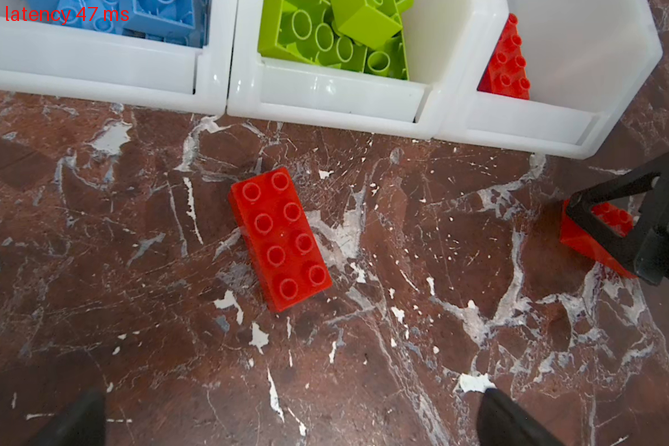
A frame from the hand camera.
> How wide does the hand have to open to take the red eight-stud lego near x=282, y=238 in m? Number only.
0.033
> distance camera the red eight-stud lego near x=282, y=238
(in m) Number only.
0.193
